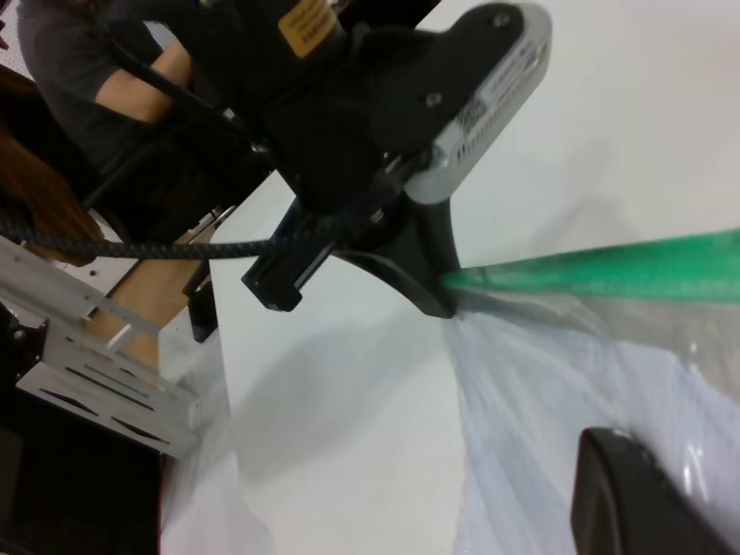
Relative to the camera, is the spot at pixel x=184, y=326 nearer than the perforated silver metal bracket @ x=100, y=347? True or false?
false
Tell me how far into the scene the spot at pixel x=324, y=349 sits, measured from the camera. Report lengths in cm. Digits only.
54.4
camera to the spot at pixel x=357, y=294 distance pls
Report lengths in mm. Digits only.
547
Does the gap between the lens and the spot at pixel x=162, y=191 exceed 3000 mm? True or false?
false
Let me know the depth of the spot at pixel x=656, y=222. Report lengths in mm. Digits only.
378
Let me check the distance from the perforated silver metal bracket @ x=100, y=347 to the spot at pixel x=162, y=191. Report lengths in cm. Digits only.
91.8
